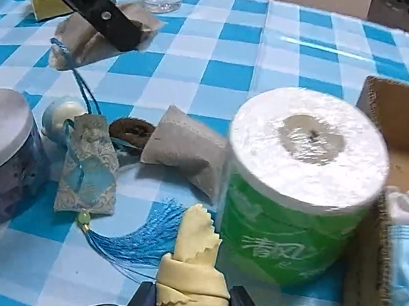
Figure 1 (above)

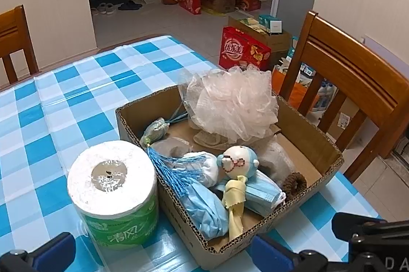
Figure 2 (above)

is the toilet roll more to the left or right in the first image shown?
right
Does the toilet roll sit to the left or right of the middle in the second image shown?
left
